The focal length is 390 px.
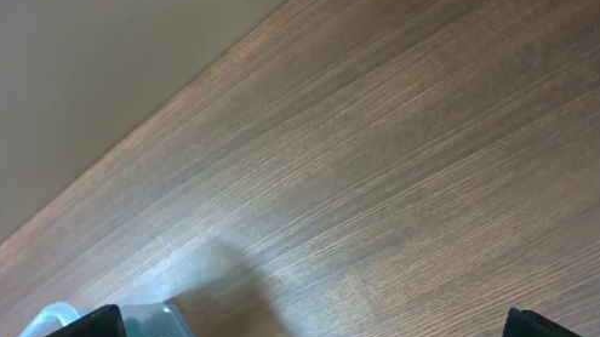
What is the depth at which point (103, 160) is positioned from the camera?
533mm

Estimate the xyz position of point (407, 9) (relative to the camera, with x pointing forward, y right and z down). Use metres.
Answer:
(0.385, 0.107, -0.157)

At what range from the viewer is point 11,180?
0.495 meters

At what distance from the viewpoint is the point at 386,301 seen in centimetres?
35.8

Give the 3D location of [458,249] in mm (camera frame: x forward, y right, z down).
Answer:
(338, 141, 72)

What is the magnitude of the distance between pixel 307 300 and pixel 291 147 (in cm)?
15.8

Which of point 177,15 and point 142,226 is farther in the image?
point 142,226

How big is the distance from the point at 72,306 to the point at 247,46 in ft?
1.326

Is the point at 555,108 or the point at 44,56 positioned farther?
the point at 44,56

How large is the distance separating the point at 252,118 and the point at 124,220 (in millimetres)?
216

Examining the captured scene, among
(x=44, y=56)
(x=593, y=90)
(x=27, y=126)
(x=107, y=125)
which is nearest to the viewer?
(x=593, y=90)

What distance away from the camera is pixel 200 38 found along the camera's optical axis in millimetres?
437

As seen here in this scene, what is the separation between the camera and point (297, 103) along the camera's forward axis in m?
0.423

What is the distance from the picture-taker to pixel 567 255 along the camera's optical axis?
0.993 feet

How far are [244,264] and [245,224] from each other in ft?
0.141

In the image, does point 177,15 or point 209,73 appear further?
point 209,73

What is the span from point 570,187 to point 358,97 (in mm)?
205

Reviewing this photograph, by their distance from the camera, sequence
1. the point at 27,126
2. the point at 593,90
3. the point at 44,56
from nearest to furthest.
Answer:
the point at 593,90 < the point at 44,56 < the point at 27,126

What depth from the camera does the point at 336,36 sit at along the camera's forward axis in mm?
413

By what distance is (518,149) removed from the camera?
0.328 m

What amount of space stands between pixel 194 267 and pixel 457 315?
0.285 m

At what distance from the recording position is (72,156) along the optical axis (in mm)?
508

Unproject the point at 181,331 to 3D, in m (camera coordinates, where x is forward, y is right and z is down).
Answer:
(0.442, -0.132, 0.183)
